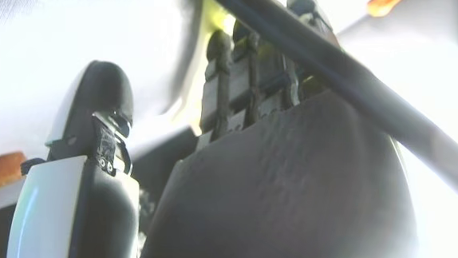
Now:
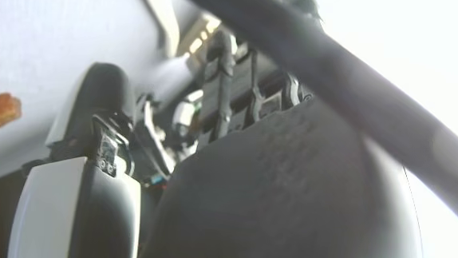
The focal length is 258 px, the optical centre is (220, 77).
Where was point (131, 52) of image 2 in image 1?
[142, 117]
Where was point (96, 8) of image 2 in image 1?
[142, 88]
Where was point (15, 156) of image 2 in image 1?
out of view
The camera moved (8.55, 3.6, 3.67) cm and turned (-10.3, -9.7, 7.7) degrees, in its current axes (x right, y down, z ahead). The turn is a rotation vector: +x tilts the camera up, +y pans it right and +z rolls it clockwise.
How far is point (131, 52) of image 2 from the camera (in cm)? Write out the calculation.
Match in image 1: (142, 117)
Lens distortion: small
With the camera's turn undone = (142, 117) rotated by (10.3, 9.7, -7.7) degrees = (191, 77)
Parallax in x = 191 - 131 = 60 px
Pixels from centre = 191 - 220 = -29 px
Depth = (focal length * move right - pixels from centre * move ahead) / parallax = (258 * 8.55 - (-29) * 3.67) / 60 = (2205.9 - (-106.43)) / 60 = 2312.33 / 60 = 38.5 cm
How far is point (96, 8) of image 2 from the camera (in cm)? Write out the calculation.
Match in image 1: (142, 88)
Lens distortion: small
With the camera's turn undone = (142, 88) rotated by (10.3, 9.7, -7.7) degrees = (186, 49)
Parallax in x = 186 - 96 = 90 px
Pixels from centre = 186 - 220 = -34 px
Depth = (focal length * move right - pixels from centre * move ahead) / parallax = (258 * 8.55 - (-34) * 3.67) / 90 = (2205.9 - (-124.78)) / 90 = 2330.68 / 90 = 25.9 cm
